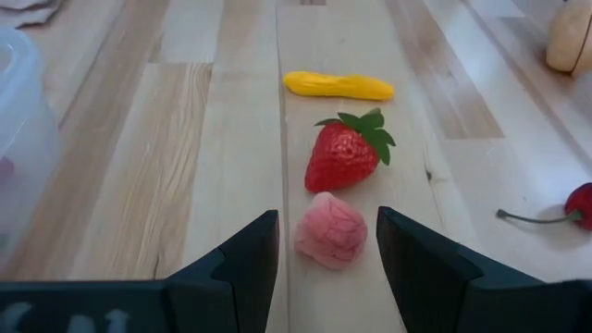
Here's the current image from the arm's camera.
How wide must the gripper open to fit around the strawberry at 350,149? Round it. Maybe 4 cm.
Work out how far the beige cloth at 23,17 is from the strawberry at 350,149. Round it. I get 26 cm.
